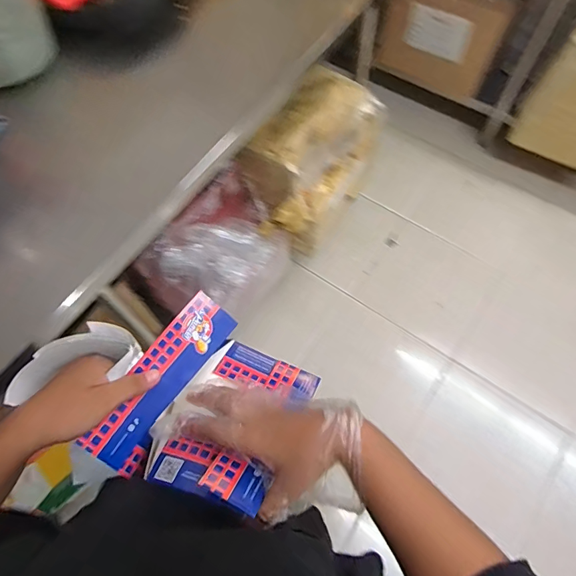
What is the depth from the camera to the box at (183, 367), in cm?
41.9
